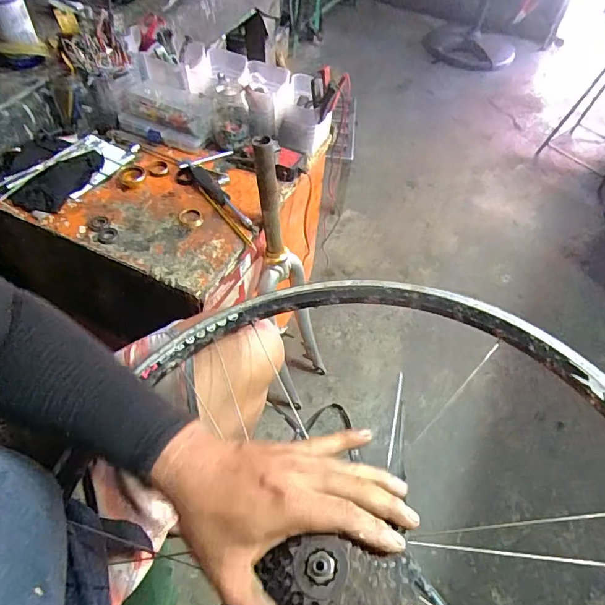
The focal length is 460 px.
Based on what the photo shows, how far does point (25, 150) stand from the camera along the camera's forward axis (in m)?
0.774

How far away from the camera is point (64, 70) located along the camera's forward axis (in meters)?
0.799

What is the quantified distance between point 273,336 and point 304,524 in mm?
272

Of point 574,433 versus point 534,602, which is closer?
point 534,602

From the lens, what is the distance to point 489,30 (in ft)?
6.879

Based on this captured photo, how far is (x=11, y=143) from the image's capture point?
771mm

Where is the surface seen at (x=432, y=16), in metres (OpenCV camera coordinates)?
(0.634, -1.399, 2.267)

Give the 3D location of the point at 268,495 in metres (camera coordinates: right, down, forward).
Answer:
(-0.023, 0.134, 0.321)

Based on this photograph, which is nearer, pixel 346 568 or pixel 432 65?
pixel 346 568

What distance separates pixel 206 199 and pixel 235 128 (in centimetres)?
15.7

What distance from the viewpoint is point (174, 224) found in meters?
0.729

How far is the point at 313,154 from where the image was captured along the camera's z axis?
850mm

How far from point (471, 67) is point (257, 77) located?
1545 millimetres

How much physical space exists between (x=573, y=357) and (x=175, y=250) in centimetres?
53.1

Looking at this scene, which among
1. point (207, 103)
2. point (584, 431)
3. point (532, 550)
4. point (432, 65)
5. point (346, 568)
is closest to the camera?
point (346, 568)

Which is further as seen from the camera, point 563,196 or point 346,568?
point 563,196

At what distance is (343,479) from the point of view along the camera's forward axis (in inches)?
13.53

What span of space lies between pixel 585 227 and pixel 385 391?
946mm

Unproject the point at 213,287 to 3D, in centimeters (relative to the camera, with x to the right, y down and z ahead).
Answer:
(-12.8, -2.2, 66.9)

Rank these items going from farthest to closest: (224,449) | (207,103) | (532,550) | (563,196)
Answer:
(563,196)
(532,550)
(207,103)
(224,449)

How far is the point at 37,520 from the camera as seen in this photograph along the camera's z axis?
0.353 metres

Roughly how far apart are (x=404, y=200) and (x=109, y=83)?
981mm

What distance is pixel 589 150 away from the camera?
71.69 inches
